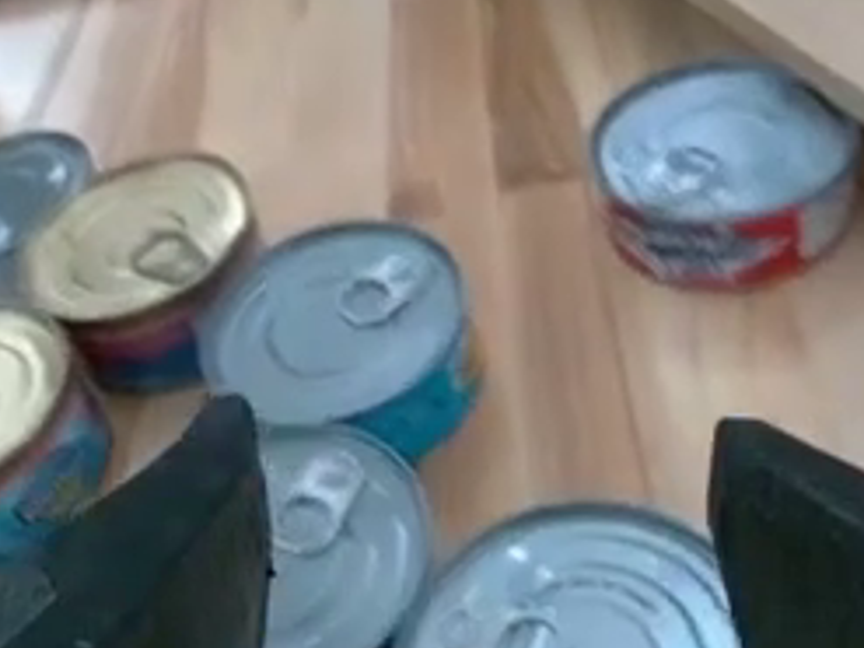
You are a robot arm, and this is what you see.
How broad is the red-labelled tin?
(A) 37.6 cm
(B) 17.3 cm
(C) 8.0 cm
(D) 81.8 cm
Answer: C
